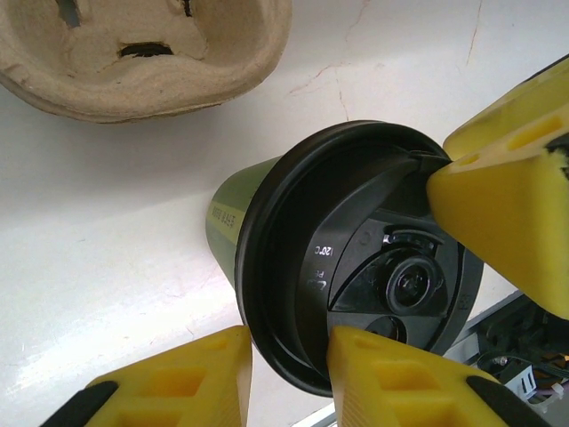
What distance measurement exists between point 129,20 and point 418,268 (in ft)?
0.493

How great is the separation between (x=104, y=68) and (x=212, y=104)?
0.054m

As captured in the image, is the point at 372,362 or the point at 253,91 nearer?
the point at 372,362

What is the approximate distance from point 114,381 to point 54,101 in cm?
8.8

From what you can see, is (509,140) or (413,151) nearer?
(509,140)

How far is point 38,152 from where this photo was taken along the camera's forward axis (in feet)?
0.528

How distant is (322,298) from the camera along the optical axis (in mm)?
88

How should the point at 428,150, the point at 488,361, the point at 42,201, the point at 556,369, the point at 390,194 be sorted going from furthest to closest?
the point at 556,369 > the point at 488,361 > the point at 42,201 > the point at 428,150 > the point at 390,194

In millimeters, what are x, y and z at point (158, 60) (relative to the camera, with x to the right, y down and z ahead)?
(-44, -53, 120)

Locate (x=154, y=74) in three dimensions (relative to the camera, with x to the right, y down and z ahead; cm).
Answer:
(-4.5, -4.7, 11.8)

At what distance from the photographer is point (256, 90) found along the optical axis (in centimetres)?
20.2

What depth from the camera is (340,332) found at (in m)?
0.084

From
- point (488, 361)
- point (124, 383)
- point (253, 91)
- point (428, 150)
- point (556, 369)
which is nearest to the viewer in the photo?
point (124, 383)

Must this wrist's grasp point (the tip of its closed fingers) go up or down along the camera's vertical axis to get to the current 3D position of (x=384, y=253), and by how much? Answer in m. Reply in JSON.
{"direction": "up", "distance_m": 0.024}

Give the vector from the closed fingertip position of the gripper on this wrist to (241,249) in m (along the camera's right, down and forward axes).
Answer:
(-0.013, -0.025, 0.001)

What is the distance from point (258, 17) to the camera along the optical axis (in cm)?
13.5

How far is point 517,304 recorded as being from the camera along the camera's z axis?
333 millimetres

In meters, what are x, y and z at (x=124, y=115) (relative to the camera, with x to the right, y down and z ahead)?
(-0.054, -0.033, 0.118)

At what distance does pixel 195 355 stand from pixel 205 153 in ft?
0.453

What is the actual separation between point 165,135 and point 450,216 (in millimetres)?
148

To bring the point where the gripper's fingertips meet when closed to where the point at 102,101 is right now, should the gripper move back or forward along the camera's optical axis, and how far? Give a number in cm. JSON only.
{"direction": "forward", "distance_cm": 1.8}

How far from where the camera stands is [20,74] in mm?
102

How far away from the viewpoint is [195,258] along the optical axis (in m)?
0.198

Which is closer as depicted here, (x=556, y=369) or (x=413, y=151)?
(x=413, y=151)

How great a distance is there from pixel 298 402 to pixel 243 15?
0.770ft

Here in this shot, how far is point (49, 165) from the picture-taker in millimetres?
163

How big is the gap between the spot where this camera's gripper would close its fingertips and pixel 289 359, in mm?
8
